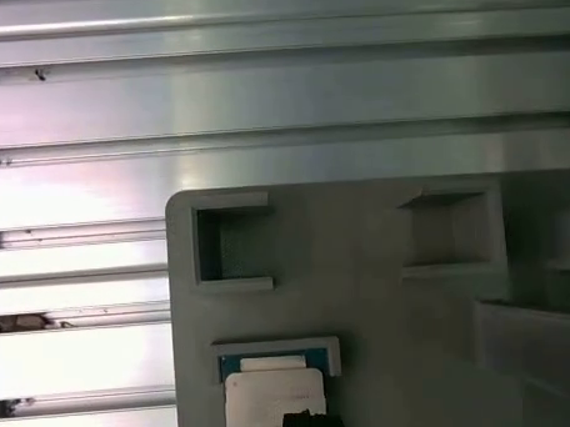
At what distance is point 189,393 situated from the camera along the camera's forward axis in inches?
8.66

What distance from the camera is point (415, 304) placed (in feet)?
0.751

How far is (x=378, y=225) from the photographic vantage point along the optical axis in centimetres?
23.2

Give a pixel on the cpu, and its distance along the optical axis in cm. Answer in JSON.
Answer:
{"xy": [264, 411], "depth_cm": 20.7}

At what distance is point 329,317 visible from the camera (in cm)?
22.7

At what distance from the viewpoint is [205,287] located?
0.188m

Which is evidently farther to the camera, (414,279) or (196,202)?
(414,279)

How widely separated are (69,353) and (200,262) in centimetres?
9.0

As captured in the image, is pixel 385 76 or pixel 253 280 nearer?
pixel 253 280

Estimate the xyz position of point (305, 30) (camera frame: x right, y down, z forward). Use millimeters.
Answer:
(10, -89, 248)

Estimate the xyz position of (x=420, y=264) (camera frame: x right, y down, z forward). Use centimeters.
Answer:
(6.3, 2.4, 23.1)

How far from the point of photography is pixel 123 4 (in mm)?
245

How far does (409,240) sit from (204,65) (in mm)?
129

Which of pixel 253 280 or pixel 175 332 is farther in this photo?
pixel 175 332

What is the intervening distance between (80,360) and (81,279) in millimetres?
38

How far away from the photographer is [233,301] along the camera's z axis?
0.741ft

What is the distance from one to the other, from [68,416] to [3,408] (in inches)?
1.26

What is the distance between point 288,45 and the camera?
246 millimetres
